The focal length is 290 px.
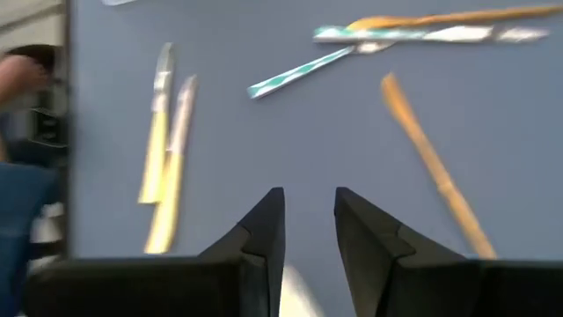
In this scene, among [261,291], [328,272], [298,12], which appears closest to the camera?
[261,291]

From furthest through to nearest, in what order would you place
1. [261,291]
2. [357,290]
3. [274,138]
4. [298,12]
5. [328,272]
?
[298,12] → [274,138] → [328,272] → [357,290] → [261,291]

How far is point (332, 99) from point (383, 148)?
7.8cm

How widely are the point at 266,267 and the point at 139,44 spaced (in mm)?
425

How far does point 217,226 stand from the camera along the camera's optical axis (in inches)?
12.35

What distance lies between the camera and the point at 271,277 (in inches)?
2.83

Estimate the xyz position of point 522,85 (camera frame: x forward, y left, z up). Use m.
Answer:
(0.282, -0.242, 0.071)

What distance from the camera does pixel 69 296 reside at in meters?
0.037

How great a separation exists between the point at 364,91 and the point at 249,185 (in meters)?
0.164

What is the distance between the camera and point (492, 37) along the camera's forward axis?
0.299 m

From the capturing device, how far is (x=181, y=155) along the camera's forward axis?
340mm

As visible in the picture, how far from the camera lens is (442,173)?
0.914ft

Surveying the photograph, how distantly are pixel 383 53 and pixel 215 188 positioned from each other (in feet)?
0.800

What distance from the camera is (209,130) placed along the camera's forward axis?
1.124 feet

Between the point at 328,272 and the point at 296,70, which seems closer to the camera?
the point at 328,272

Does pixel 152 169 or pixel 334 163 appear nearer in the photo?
pixel 334 163

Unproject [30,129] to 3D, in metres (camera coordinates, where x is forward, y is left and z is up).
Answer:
(0.335, 0.295, 0.034)

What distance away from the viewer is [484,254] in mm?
256

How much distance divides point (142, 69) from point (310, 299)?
354mm

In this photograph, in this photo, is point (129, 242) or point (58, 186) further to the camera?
point (58, 186)

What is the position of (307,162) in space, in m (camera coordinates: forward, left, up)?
(0.310, -0.030, -0.005)

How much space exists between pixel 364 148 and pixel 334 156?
0.105 ft

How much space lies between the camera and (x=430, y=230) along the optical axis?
0.270 metres
